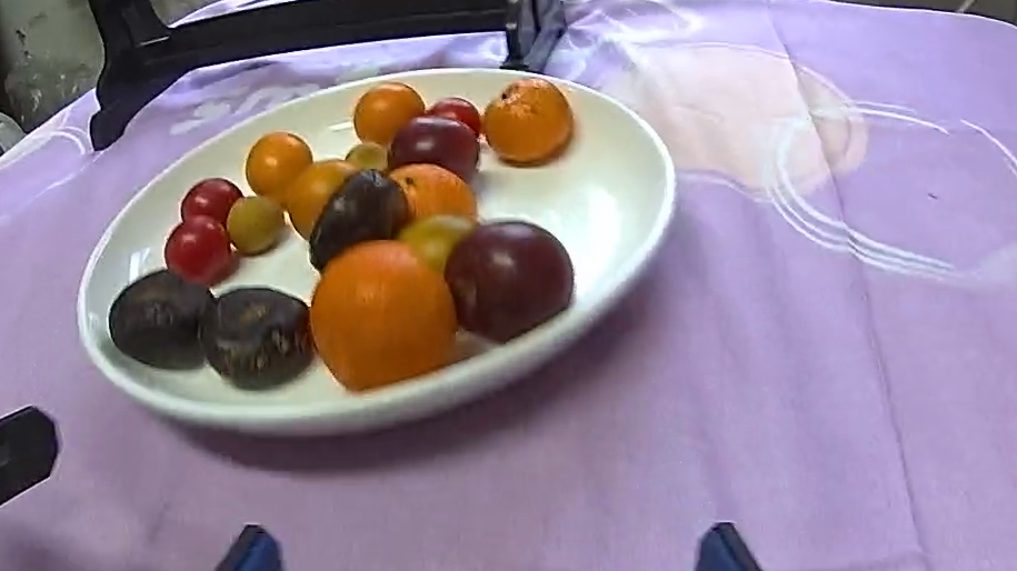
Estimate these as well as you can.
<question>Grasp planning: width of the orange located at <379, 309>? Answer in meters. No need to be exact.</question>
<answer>It measures about 0.04 m.</answer>
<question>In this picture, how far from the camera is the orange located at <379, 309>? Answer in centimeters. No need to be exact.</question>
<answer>I'd estimate 18 cm.</answer>
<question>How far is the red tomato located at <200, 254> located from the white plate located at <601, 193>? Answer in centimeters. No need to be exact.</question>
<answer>I get 18 cm.</answer>
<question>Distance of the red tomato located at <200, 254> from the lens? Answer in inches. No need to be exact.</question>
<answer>The camera is 11 in from the red tomato located at <200, 254>.</answer>
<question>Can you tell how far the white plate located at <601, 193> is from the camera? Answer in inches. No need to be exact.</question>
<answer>Its depth is about 11 in.</answer>
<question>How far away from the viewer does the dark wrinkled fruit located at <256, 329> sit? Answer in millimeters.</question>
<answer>That's 226 mm.</answer>
